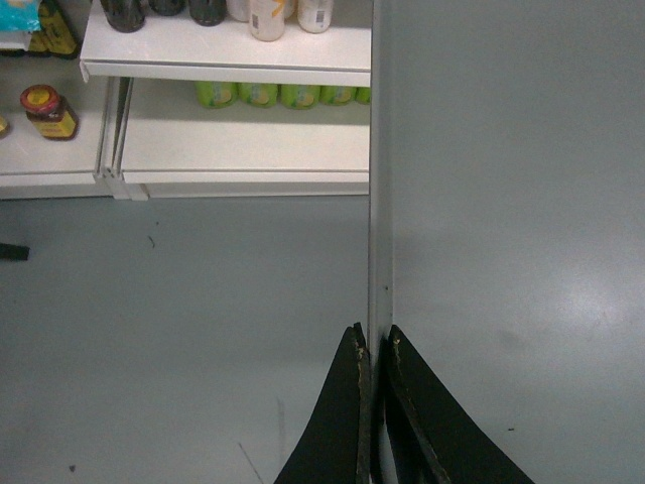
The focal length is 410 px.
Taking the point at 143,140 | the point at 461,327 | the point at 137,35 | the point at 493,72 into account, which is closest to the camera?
the point at 461,327

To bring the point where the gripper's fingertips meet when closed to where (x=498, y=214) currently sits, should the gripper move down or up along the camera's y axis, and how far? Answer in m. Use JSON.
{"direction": "up", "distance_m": 0.033}

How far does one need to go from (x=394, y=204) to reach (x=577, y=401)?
0.07m

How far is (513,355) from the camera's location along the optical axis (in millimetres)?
110

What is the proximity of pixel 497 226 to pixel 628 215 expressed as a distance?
0.147 feet

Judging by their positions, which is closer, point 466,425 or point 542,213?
point 466,425

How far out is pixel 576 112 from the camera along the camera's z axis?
13.0cm

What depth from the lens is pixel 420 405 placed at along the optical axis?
0.07m

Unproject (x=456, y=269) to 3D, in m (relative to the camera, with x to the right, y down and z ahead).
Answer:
(0.033, 0.005, 0.111)

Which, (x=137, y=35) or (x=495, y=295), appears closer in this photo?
(x=495, y=295)

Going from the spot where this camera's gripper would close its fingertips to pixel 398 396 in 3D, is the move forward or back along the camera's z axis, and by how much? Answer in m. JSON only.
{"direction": "back", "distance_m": 0.022}

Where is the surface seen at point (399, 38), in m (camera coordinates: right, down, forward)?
(0.020, -0.065, 0.125)

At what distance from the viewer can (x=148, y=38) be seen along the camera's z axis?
2.394ft

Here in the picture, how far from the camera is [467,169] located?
118 millimetres

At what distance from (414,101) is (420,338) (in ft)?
0.23

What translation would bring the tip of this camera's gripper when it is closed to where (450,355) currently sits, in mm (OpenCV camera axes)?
(22, 5, 7)

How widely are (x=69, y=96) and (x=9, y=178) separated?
0.774 ft

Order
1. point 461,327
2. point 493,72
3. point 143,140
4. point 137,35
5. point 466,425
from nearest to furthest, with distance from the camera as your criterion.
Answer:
point 466,425 → point 461,327 → point 493,72 → point 137,35 → point 143,140

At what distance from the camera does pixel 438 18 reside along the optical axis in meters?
0.13

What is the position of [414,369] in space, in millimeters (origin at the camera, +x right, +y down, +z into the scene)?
(16, 24, 81)

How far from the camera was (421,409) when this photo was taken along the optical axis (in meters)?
0.07

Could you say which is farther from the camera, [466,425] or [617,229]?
[617,229]

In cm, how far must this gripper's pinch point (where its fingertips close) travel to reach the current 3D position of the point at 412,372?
2.1

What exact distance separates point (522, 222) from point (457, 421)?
0.07m

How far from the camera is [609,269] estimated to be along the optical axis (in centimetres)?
11.8

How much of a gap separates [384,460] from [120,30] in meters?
0.87

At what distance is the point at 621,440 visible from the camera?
4.28 inches
